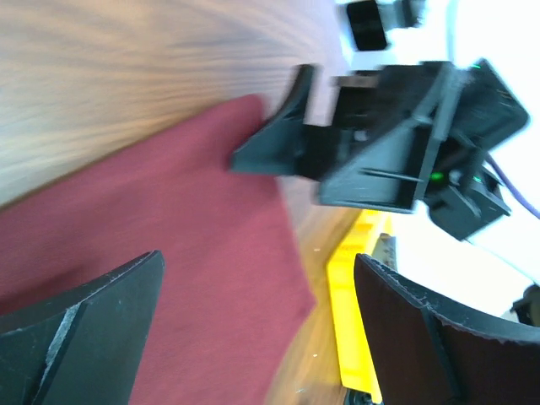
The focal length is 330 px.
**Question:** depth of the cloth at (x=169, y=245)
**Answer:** 205 mm.

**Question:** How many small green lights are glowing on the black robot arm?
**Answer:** Just one

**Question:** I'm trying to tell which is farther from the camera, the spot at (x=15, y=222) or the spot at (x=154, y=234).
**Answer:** The spot at (x=154, y=234).

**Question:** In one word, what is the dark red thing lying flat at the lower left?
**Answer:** Cloth

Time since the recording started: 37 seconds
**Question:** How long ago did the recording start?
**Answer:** The recording started 37 seconds ago.

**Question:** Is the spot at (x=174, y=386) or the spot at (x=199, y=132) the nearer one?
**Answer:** The spot at (x=174, y=386).

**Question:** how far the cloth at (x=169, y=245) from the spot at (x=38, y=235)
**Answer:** 75 mm.

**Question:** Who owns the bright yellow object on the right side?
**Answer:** I can't tell from the photo who owns the yellow object.

